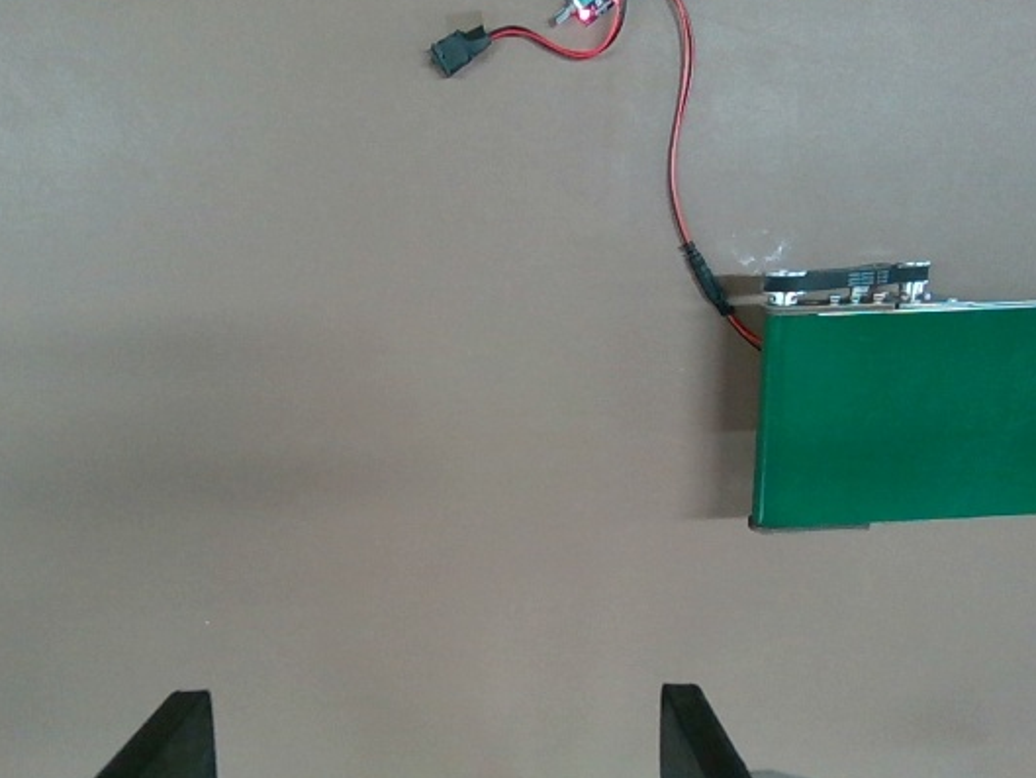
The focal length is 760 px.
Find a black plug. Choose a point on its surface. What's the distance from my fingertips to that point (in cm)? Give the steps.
Where the fingertips would meet: pixel (442, 705), depth ~ 16.4 cm
Black plug: pixel (459, 48), depth ~ 48.6 cm
Forward = object depth - fingertip depth = 48.6 - 16.4 = 32.2 cm
Right of the fingertips ~ -0.9 cm
Down from the fingertips ~ -30.0 cm
Straight-line distance = sqrt(forward**2 + right**2 + down**2) = sqrt(32.2**2 + (-0.9)**2 + (-30.0)**2) = 44.0 cm
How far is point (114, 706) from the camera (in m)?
0.633
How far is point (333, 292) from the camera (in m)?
0.540
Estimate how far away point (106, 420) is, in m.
0.561
